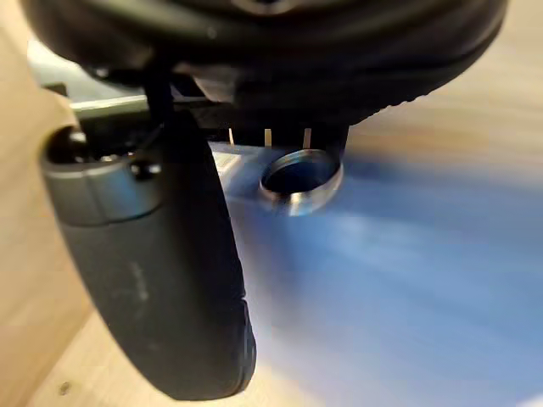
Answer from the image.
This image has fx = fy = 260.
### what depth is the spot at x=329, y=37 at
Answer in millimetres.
The spot at x=329, y=37 has a depth from the camera of 44 millimetres.

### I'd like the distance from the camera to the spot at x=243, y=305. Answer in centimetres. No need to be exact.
In this image, the depth of the spot at x=243, y=305 is roughly 8 centimetres.

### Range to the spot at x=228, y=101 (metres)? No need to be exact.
The estimated depth of the spot at x=228, y=101 from the camera is 0.06 metres.

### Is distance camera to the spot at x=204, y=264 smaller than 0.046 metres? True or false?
false

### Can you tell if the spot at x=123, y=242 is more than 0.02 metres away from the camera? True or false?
true

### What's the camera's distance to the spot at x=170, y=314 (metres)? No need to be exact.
Relative to the camera, the spot at x=170, y=314 sits at a depth of 0.06 metres.

